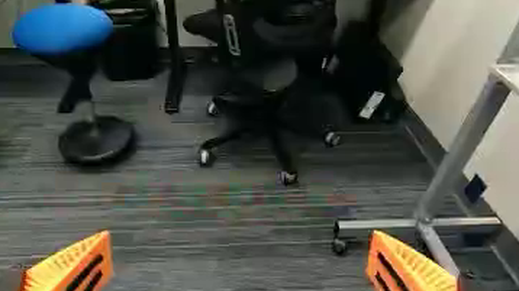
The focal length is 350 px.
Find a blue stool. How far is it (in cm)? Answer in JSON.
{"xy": [94, 136], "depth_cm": 146.6}
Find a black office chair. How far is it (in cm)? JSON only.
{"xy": [277, 38], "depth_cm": 110.2}
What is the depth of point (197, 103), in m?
1.835
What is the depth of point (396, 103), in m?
1.657
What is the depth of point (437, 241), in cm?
106.1
